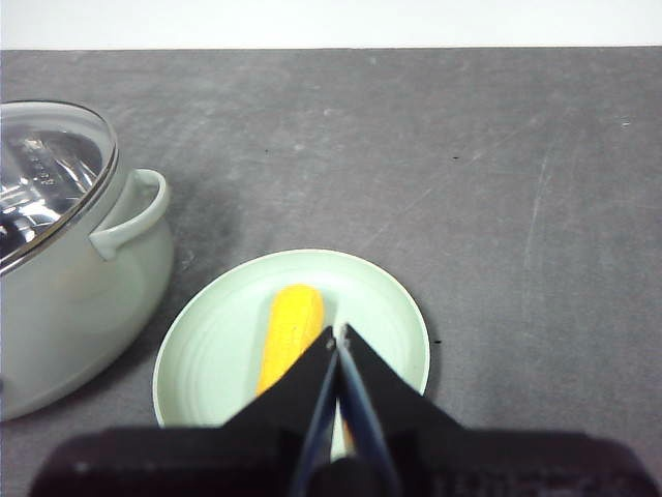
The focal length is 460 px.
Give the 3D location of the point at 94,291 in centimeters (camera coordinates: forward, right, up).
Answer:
(31.8, -16.6, -3.0)

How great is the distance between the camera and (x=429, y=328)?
0.372 meters

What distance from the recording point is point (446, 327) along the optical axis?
1.217ft

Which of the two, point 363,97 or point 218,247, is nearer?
point 218,247

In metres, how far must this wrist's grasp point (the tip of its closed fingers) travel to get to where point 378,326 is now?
0.241

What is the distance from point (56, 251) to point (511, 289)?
335mm

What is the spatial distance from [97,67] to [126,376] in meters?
0.633

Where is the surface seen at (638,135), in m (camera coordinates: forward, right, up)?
(0.517, 0.331, 0.124)

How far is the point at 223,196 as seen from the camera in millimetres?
516

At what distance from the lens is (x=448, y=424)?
0.080m

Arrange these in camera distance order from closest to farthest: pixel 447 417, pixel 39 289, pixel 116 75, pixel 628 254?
pixel 447 417 < pixel 39 289 < pixel 628 254 < pixel 116 75

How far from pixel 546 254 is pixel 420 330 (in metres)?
0.152

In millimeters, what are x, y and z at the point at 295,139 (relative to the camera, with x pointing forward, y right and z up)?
(582, -55, 135)

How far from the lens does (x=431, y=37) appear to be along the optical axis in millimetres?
715

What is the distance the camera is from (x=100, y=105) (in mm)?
695

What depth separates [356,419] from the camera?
97 millimetres

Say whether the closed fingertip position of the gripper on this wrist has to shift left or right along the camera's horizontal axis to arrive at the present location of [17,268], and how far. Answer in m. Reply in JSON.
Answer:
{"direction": "left", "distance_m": 0.187}

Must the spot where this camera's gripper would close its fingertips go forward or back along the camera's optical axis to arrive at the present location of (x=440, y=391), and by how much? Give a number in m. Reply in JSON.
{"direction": "forward", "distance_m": 0.200}

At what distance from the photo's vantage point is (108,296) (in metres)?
0.329

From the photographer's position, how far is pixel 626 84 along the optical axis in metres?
0.593

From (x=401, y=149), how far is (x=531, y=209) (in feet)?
0.539

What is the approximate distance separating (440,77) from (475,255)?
341 mm

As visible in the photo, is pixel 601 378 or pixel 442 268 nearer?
pixel 601 378

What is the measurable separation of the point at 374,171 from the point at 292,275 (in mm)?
177

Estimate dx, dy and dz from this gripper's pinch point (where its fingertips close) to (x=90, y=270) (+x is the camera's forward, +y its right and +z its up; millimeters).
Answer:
(177, -165, 10)

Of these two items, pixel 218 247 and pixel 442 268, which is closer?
pixel 442 268

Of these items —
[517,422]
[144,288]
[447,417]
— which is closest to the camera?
[447,417]
